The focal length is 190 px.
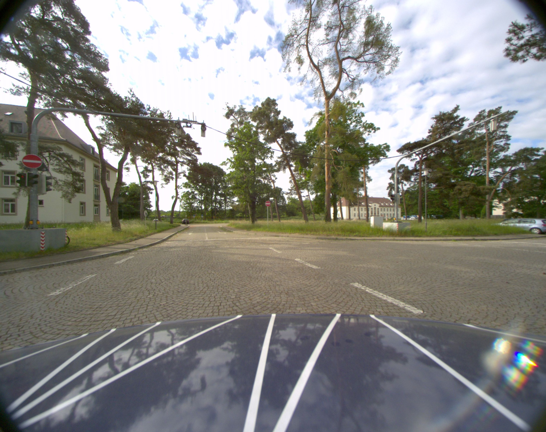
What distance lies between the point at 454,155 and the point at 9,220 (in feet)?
192

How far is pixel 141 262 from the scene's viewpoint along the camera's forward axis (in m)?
7.39

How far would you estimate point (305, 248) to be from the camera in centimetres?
1048

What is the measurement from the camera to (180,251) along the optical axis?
9.84 meters

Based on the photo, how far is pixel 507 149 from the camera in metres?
37.3

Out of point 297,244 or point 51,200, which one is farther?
point 51,200

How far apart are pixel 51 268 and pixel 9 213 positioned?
1234 inches

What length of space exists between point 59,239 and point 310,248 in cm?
1205

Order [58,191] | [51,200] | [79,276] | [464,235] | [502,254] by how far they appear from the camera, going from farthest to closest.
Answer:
[51,200] → [464,235] → [58,191] → [502,254] → [79,276]

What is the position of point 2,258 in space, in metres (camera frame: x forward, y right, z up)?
(7.08, -10.05, -1.50)

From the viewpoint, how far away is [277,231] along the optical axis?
61.4 ft

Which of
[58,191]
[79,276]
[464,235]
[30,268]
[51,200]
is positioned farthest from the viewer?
[51,200]

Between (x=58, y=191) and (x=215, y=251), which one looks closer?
(x=215, y=251)

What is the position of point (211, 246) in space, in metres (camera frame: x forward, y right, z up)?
(11.52, -3.74, -1.69)

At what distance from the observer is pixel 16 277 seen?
19.5 feet

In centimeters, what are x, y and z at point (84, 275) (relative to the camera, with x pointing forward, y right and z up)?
(577, -571, -172)

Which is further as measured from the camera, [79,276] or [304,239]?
[304,239]

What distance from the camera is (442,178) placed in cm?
2593

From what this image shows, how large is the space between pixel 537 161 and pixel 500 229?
56179mm

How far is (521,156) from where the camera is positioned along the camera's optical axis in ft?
159

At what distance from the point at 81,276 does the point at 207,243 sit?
7.46 metres

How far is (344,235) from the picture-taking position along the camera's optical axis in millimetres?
16044

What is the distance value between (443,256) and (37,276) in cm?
1488
